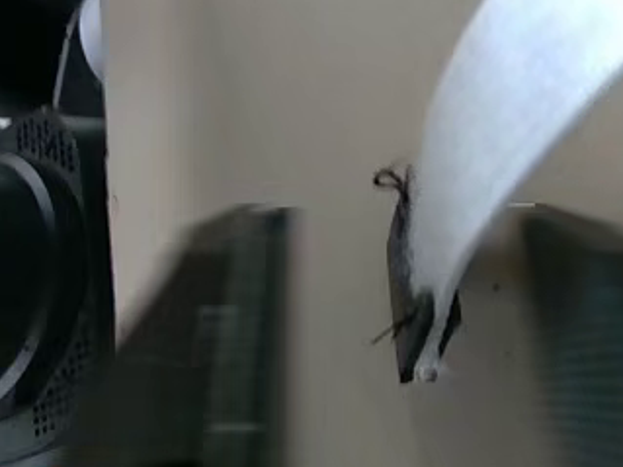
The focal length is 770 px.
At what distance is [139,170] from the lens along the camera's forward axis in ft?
0.54

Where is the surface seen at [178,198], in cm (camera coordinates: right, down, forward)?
(-2.7, -0.7, 15.6)

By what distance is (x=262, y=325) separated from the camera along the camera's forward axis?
69mm

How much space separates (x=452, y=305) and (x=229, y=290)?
3.1 centimetres

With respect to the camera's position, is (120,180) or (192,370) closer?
(192,370)

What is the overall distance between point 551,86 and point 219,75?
0.10 meters

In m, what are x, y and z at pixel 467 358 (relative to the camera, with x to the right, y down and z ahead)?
(0.019, 0.015, 0.093)

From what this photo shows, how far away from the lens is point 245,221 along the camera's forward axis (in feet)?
0.26

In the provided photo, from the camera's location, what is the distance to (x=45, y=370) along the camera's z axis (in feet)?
0.82

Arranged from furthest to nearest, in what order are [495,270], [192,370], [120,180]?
[120,180] > [495,270] > [192,370]

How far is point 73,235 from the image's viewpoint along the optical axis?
254mm

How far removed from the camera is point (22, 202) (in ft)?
0.81

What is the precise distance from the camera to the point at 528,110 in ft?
0.24

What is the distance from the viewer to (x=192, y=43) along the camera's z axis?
0.541 ft

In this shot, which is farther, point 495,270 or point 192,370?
point 495,270

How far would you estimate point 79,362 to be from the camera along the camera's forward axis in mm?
250

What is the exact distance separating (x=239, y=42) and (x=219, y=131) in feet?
0.07

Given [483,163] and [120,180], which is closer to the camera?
[483,163]

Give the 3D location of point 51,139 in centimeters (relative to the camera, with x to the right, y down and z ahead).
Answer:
(-9.3, -3.4, 27.5)

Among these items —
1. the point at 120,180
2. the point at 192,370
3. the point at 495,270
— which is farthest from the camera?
the point at 120,180

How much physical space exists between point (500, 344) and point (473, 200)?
20mm
